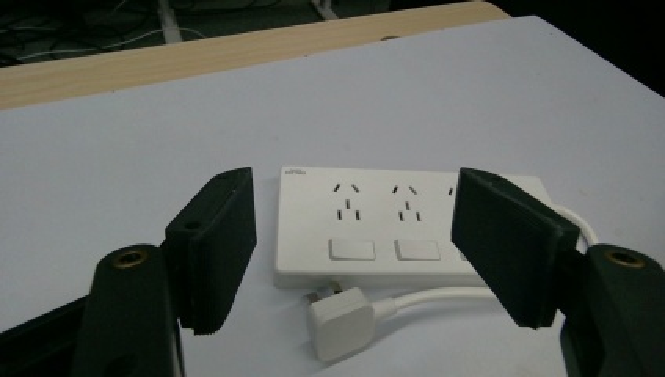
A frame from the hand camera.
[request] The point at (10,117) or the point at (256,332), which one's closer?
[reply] point at (256,332)
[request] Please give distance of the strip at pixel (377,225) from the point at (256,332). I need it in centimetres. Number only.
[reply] 10.3
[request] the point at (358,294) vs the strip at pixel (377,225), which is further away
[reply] strip at pixel (377,225)
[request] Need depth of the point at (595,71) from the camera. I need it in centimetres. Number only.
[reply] 44.5
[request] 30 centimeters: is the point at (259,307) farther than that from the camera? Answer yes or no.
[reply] No
